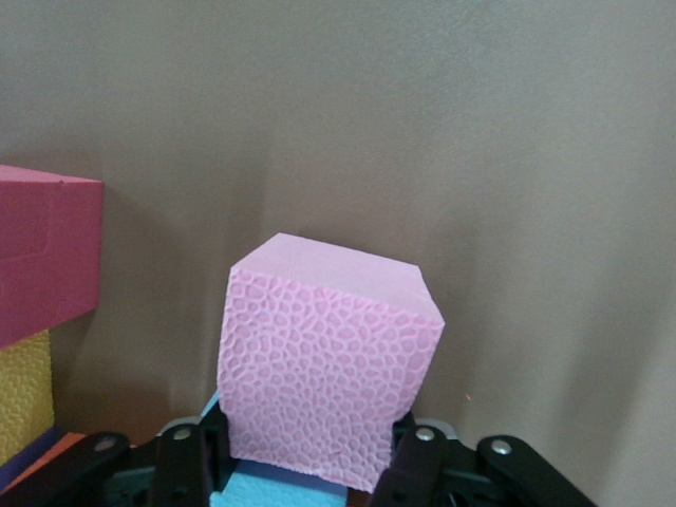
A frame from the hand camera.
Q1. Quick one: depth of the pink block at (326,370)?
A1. 12.0 cm

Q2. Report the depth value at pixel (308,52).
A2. 16.4 cm

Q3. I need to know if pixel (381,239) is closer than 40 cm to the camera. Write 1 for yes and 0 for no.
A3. 1

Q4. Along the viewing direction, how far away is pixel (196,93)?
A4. 17.0 cm

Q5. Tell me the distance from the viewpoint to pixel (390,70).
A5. 16.3 cm

